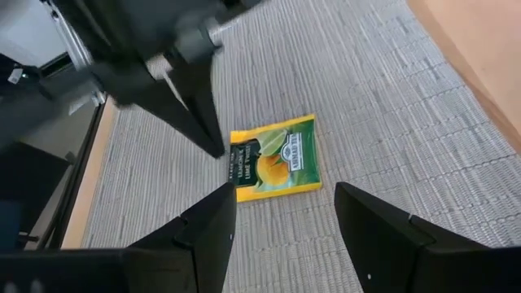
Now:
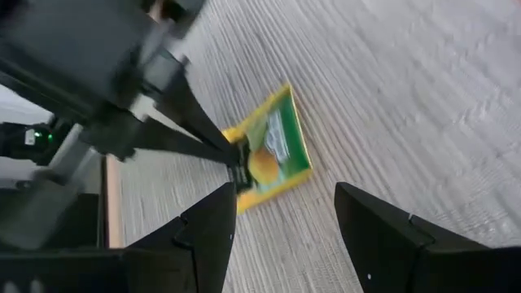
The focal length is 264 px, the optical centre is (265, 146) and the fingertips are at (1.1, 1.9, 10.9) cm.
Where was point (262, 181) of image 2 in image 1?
[268, 182]
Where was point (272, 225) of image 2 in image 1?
[268, 220]
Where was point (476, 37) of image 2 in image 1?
[455, 127]
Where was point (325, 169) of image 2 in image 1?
[332, 185]
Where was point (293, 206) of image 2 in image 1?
[296, 208]
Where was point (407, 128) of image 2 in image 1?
[394, 176]
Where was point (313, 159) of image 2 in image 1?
[323, 177]
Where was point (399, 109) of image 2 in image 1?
[391, 160]
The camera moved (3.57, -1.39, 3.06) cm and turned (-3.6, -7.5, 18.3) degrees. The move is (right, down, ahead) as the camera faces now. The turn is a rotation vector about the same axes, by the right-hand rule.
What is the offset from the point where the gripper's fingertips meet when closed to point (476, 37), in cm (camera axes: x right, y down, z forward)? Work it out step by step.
Match in image 1: (455, 127)
Lens distortion: small
Corrected for the turn = (455, 127) rotated by (3.6, 7.5, -18.3) degrees = (495, 35)
Disparity in x = 495 − 476 = 19 px
Pixels from centre = 495 − 265 = 230 px
Depth = (focal length × move right − pixels from centre × move ahead) ÷ disparity = (264 × 3.57 − 230 × 3.06) ÷ 19 = (942.48 − 703.8) ÷ 19 = 238.68 ÷ 19 = 12.6 cm
Right of the camera ≈ 10.3 cm
Down from the camera ≈ -5.2 cm
From the fingertips = (right, down, depth) − fingertips = (10.3, -5.2, 12.6) − (1.1, 1.9, 10.9) = (9.2, -7.1, 1.7) cm
Would closing now pinch that exact spot? no
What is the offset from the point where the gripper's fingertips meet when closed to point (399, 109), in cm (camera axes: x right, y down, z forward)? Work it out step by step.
Match in image 1: (391, 160)
Lens distortion: small
Corrected for the turn = (391, 160) rotated by (3.6, 7.5, -18.3) degrees = (432, 95)
Disparity in x = 432 − 399 = 33 px
Pixels from centre = 432 − 265 = 167 px
Depth = (focal length × move right − pixels from centre × move ahead) ÷ disparity = (264 × 3.57 − 167 × 3.06) ÷ 33 = (942.48 − 511.02) ÷ 33 = 431.46 ÷ 33 = 13.1 cm
Right of the camera = (x − centre x) × depth ÷ focal length = (399 − 265) × 13.1 ÷ 264 = 6.6 cm
Down from the camera = (y − centre y) × depth ÷ focal length = (109 − 146) × 13.1 ÷ 264 = -1.8 cm
From the fingertips = (right, down, depth) − fingertips = (6.6, -1.8, 13.1) − (1.1, 1.9, 10.9) = (5.5, -3.7, 2.2) cm
Would closing now pinch that exact spot? no
